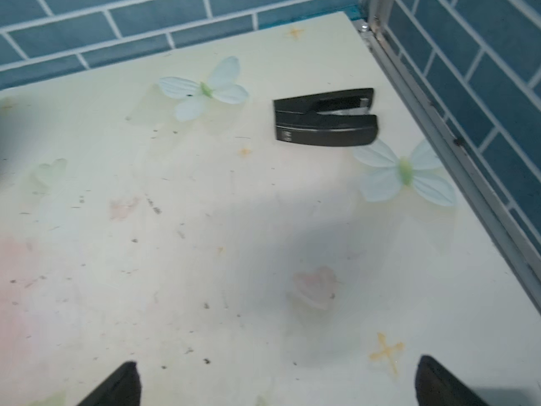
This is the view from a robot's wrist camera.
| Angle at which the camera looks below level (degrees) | 60 |
